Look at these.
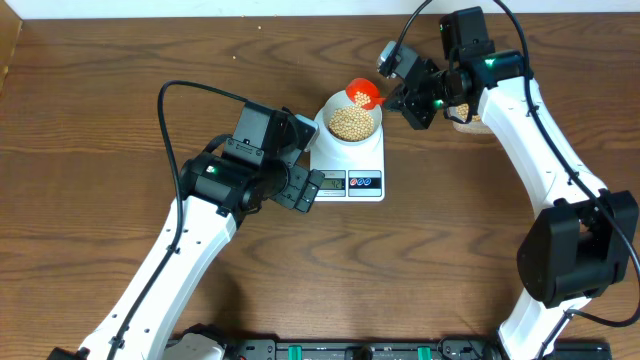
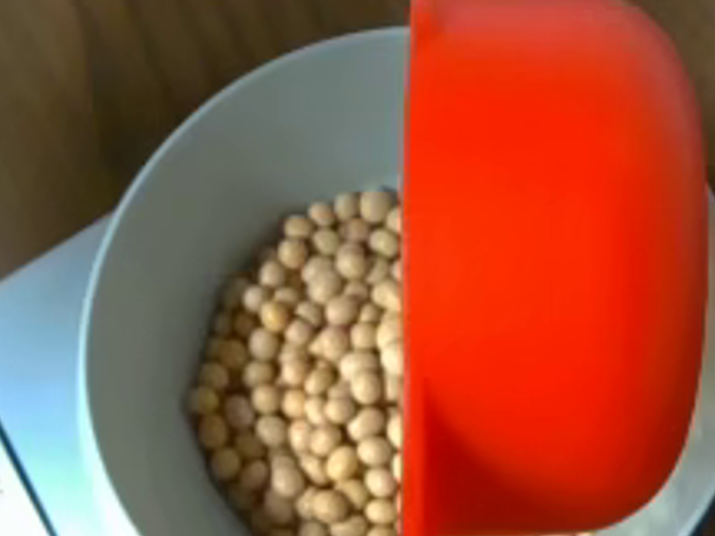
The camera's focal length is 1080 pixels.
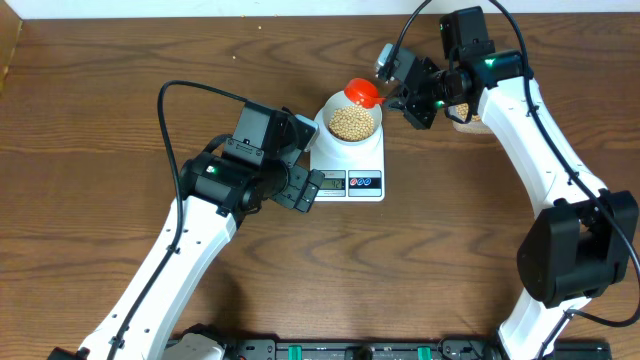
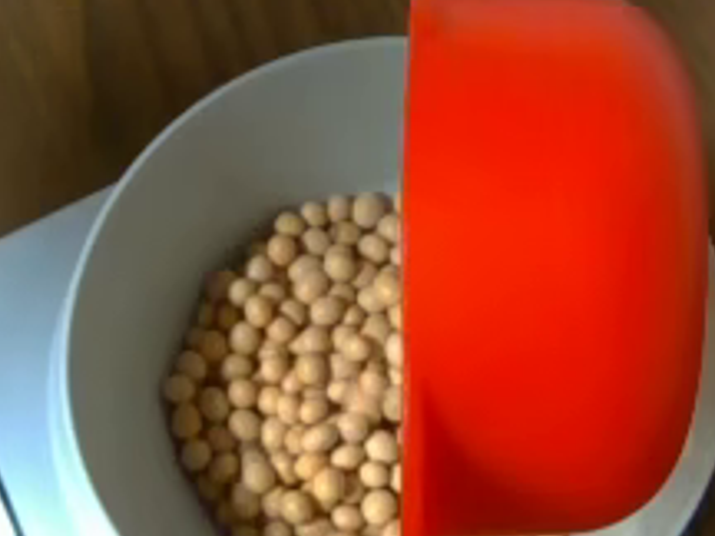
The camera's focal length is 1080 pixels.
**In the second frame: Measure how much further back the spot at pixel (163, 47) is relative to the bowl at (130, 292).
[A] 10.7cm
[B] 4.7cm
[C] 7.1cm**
A

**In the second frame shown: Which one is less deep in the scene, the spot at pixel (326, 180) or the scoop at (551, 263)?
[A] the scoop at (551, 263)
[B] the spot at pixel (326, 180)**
A

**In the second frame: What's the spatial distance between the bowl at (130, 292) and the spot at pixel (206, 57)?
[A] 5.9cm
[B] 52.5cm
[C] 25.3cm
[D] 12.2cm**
D

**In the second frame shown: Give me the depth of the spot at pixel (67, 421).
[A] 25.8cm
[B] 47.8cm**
A

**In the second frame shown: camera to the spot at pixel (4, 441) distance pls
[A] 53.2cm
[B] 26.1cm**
B

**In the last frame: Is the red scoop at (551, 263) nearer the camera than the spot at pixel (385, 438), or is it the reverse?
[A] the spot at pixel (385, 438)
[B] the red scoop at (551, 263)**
B

